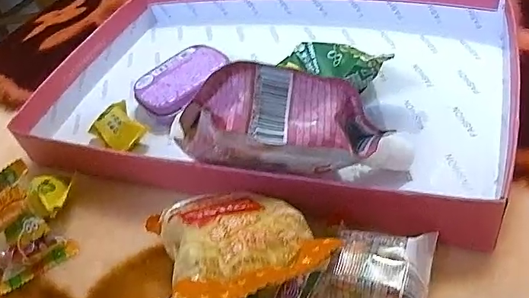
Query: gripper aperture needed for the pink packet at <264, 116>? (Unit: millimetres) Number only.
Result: 35
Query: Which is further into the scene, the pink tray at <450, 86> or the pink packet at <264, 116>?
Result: pink tray
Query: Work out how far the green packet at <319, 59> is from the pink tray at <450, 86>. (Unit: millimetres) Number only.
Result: 78
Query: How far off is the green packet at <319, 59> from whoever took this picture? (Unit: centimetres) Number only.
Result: 22.5
